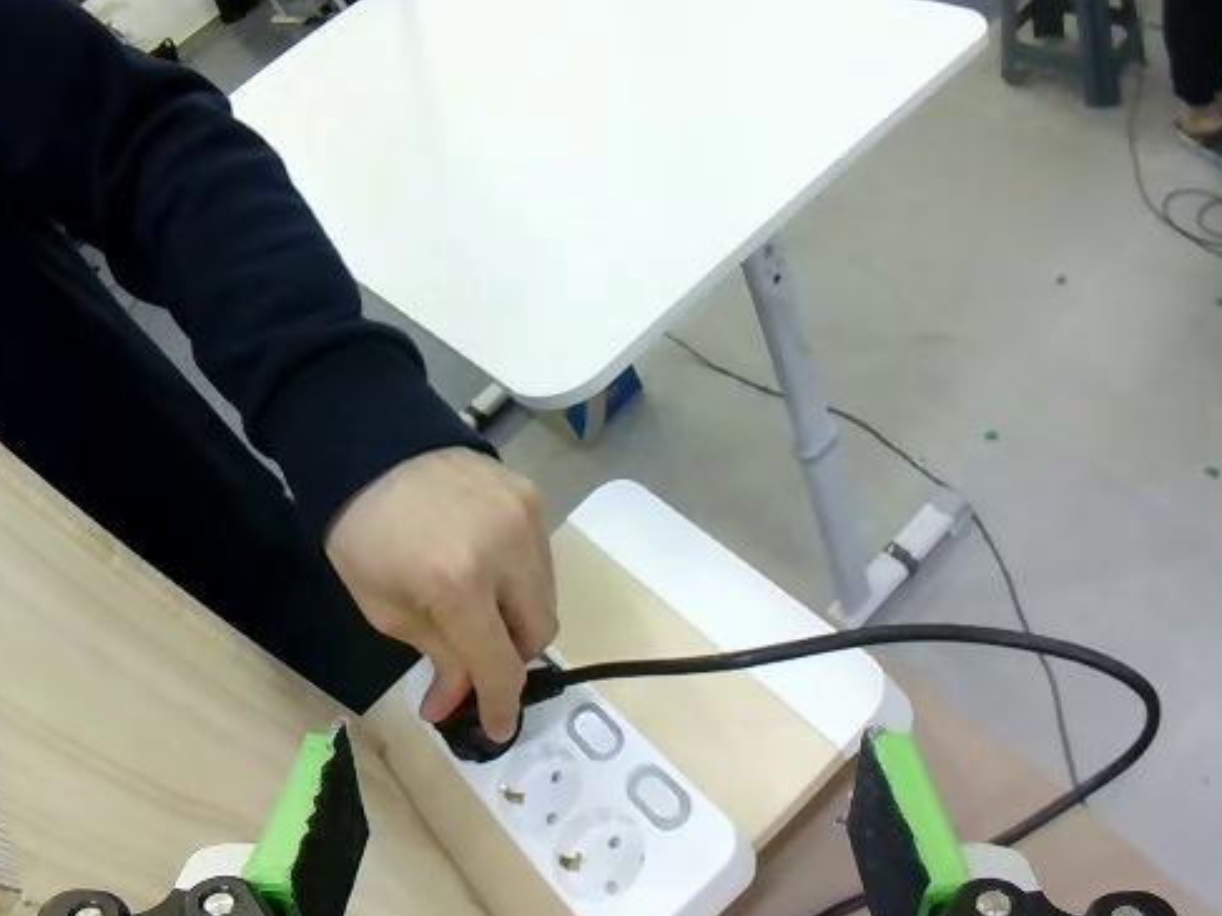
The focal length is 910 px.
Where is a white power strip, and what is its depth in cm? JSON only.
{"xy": [631, 844], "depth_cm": 34.3}
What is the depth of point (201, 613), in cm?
35.4
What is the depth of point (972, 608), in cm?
136.3
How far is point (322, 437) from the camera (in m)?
0.35
